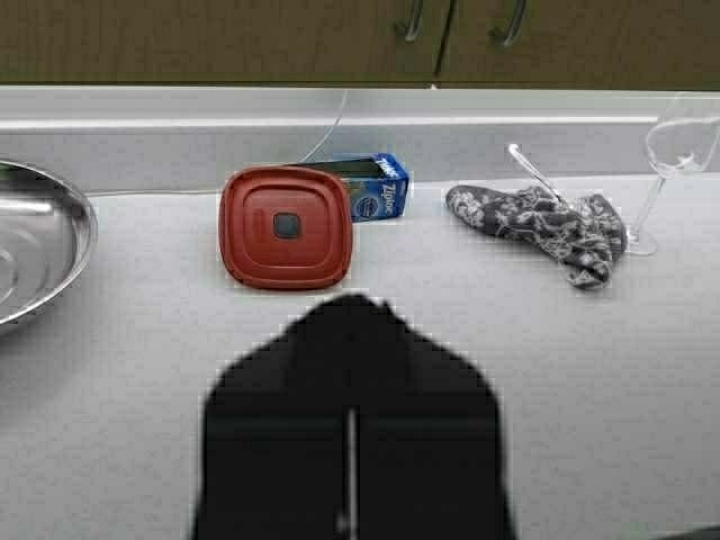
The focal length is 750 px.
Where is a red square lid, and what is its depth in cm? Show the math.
Position in the image: (286, 224)
Opposite edges: (219, 227), (351, 227)
Apparent span = 351 - 219 = 132 px
Actual span: about 13.7 cm
Depth = focal length * actual span / apparent span = 750 * 13.7 / 132 = 77.8 cm
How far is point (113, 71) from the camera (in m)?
0.457
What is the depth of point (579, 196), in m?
1.003
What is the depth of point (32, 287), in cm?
71.1
